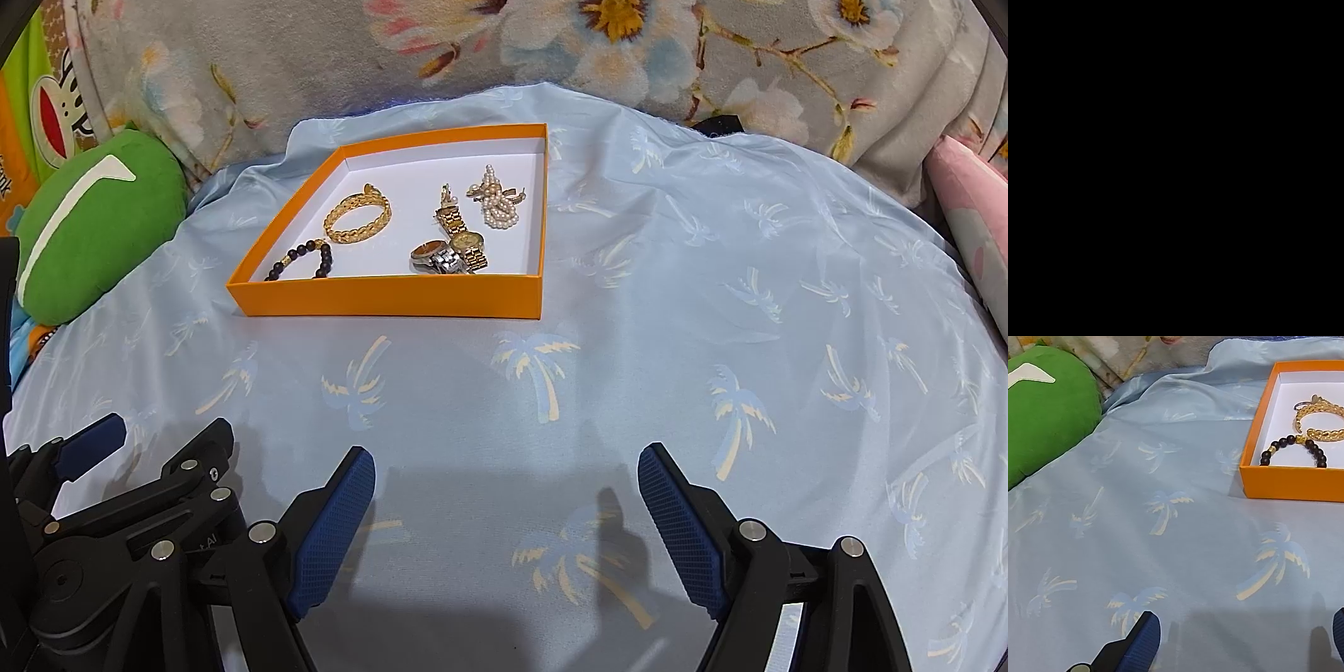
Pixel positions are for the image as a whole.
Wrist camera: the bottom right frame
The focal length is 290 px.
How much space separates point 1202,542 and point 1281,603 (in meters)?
0.068

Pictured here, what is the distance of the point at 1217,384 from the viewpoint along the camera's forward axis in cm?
36.3

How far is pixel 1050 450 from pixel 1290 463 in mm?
361

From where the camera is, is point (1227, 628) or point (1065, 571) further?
point (1065, 571)

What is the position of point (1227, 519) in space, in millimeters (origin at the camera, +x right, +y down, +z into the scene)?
(35, 11, 193)

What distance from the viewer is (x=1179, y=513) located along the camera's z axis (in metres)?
0.213

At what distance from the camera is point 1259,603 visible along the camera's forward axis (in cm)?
13.7

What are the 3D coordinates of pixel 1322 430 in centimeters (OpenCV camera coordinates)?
(13.0, -7.1, 23.0)

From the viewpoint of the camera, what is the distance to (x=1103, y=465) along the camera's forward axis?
1.027 feet

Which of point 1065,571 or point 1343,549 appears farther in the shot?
point 1065,571

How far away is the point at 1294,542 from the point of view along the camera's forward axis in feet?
0.521

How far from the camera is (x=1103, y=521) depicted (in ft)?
0.782

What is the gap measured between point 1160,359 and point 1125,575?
0.394 meters

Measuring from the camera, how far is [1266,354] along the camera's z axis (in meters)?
0.327

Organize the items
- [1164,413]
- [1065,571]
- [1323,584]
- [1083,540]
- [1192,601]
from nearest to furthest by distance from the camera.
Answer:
[1323,584] → [1192,601] → [1065,571] → [1083,540] → [1164,413]

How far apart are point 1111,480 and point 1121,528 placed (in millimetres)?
77

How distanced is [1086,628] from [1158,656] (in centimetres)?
5.5

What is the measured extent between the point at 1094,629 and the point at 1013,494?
306mm

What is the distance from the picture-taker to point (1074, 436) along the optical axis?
43.7 cm

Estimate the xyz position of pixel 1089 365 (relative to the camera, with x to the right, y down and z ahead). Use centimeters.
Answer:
(-18.1, -26.6, 49.2)

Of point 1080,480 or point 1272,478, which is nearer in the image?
point 1272,478

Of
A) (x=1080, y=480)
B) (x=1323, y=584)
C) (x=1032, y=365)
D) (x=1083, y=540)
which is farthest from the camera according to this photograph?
(x=1032, y=365)

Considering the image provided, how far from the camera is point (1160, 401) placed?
1.285 ft
